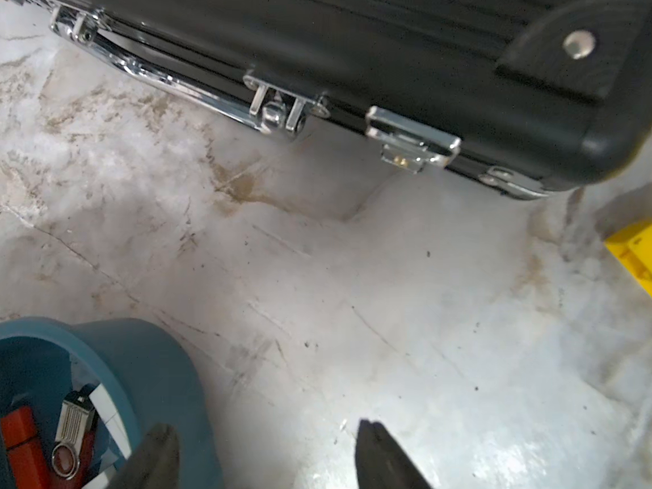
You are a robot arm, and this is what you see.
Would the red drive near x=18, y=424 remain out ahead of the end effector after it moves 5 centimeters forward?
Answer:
yes
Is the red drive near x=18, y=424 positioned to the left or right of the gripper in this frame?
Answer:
left
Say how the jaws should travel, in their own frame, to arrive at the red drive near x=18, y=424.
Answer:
13.7 centimeters to the left, 9.3 centimeters down and 7.6 centimeters forward
